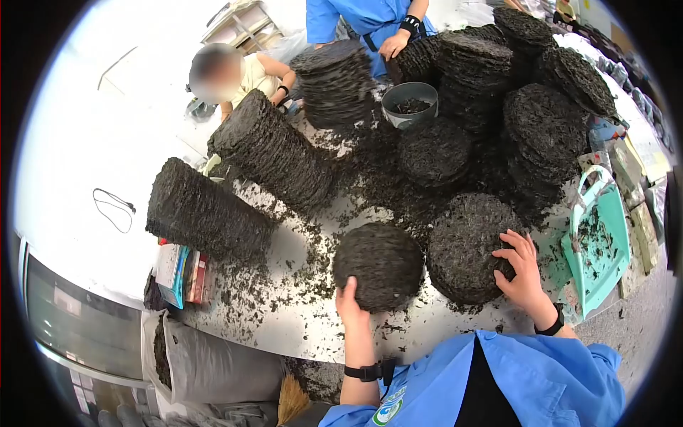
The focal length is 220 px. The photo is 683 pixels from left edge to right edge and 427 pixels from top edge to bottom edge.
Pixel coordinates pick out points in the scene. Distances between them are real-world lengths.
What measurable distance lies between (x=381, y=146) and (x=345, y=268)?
0.42m

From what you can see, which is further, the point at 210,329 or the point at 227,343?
the point at 227,343

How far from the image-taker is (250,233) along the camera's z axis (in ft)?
2.38

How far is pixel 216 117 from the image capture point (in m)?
1.47

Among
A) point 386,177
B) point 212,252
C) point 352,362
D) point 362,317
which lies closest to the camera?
point 352,362

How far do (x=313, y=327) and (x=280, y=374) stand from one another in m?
1.00

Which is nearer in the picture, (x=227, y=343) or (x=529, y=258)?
(x=529, y=258)

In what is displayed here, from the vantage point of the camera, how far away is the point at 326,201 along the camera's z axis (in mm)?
726

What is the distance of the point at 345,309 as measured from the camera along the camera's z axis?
0.43 metres

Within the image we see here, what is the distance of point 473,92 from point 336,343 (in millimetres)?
758

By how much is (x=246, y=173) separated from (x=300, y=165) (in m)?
0.15

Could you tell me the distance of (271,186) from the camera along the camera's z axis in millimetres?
607

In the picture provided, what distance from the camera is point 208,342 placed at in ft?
2.88

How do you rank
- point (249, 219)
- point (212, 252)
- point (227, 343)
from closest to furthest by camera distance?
point (249, 219), point (212, 252), point (227, 343)

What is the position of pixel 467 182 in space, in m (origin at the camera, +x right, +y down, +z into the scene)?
(0.308, -0.101, 0.509)

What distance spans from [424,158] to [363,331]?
0.43 metres

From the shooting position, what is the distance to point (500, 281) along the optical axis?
1.018 feet

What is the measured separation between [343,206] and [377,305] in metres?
0.34

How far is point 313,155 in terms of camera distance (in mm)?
636

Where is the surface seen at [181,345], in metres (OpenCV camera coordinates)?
(-0.814, 0.608, 0.701)

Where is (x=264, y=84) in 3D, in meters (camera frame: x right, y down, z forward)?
(-0.470, -0.762, 0.991)

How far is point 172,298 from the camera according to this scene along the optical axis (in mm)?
777

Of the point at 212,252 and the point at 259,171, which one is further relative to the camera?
the point at 212,252
